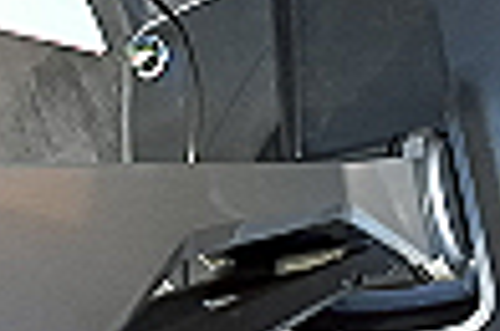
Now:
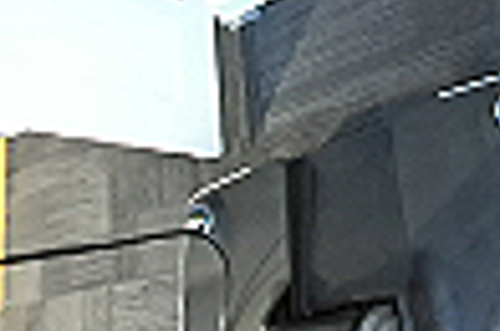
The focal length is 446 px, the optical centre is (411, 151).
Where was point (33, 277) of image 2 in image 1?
out of view
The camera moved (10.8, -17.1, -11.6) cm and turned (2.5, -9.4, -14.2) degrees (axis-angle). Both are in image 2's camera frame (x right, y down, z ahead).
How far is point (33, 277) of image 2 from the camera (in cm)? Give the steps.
In image 1: out of view, so can't triangulate
Depth by eye ≈ 138.1 cm
